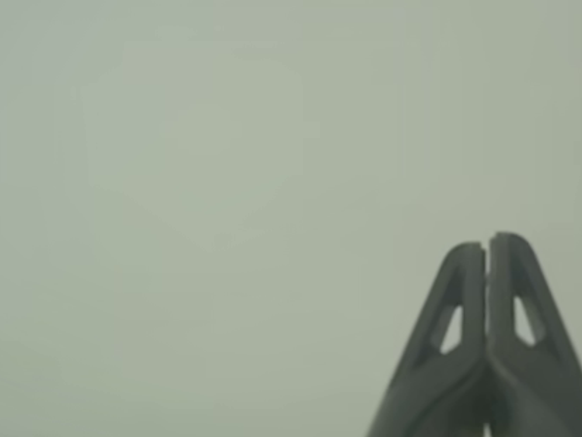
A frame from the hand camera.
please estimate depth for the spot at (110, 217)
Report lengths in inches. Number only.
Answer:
32.9
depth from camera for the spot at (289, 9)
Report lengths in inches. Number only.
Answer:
27.1
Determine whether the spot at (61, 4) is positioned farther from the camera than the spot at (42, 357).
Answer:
no
